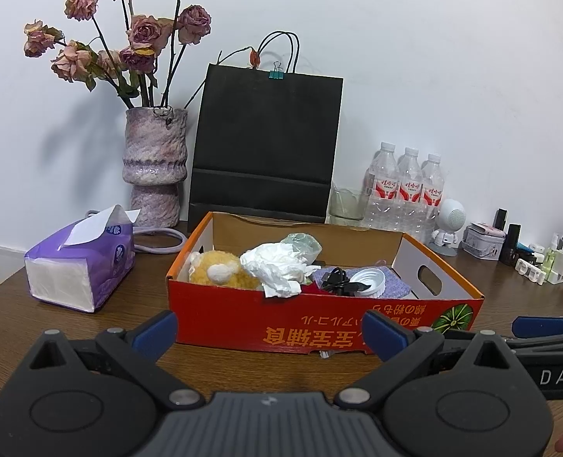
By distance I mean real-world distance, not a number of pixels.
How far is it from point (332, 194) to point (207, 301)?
44.2 centimetres

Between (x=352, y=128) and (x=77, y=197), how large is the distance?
680 millimetres

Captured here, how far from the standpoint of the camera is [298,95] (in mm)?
478

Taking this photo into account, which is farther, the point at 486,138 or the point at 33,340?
the point at 486,138

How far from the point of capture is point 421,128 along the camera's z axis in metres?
0.60

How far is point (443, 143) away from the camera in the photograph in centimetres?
61.4

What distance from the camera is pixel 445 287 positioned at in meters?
0.33

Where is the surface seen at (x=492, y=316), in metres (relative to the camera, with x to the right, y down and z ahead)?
(0.328, 0.131, 0.349)

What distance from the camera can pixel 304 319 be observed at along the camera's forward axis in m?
0.24

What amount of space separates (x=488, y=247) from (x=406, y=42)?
549 mm

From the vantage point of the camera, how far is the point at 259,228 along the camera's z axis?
44.5 cm

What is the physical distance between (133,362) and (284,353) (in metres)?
0.21

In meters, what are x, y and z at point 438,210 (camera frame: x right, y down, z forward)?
(0.370, -0.045, 0.614)

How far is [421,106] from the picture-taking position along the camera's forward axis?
0.59 metres

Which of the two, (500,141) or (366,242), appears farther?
(500,141)

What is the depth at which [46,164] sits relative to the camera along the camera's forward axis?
0.57 meters

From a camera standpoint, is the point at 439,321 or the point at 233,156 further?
the point at 233,156

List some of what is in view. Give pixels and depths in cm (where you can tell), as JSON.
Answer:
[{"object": "crumpled tissue", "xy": [276, 268], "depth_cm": 23.5}, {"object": "yellow plush toy", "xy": [220, 273], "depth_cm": 25.9}, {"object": "small silvery scrap", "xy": [325, 354], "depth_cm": 25.4}, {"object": "black tangled cord", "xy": [336, 279]}]
